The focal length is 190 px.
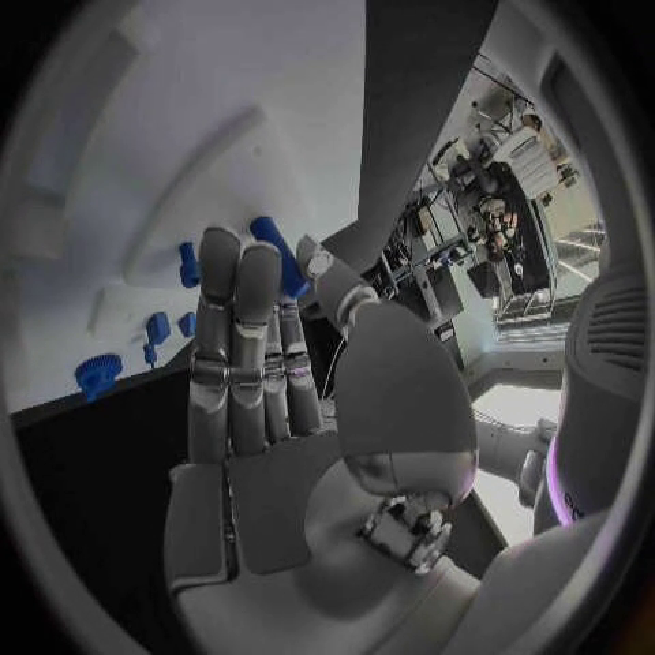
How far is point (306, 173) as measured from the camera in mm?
104

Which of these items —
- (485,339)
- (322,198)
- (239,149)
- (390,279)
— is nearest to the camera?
(239,149)

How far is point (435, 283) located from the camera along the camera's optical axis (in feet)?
3.568

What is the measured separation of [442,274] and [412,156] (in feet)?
3.938

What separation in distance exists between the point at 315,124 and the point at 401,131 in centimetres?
7.5

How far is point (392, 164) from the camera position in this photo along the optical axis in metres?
0.134

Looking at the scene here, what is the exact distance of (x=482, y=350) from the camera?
2.601 metres

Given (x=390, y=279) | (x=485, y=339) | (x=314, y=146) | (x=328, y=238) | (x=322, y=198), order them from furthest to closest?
(x=485, y=339), (x=390, y=279), (x=328, y=238), (x=322, y=198), (x=314, y=146)

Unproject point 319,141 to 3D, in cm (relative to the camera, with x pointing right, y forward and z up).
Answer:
(-0.1, 8.5, 8.5)

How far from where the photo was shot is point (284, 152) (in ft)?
0.265

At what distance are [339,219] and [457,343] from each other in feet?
11.928

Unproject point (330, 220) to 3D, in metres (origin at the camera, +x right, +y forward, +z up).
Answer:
(0.009, 0.179, 0.089)

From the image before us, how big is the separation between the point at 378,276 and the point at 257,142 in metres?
1.388

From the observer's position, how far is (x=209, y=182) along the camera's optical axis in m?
0.070

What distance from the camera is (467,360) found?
2.770m

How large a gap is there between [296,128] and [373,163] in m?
0.082

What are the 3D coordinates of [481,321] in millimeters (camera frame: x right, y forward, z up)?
(2834, 2557, 76)

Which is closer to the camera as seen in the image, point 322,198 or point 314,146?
point 314,146

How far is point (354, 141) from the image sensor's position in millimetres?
93

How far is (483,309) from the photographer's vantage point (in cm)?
249.8

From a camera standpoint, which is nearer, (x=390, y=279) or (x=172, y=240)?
(x=172, y=240)

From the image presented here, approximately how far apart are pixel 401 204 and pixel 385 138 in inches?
5.45

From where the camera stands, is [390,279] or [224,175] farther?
[390,279]
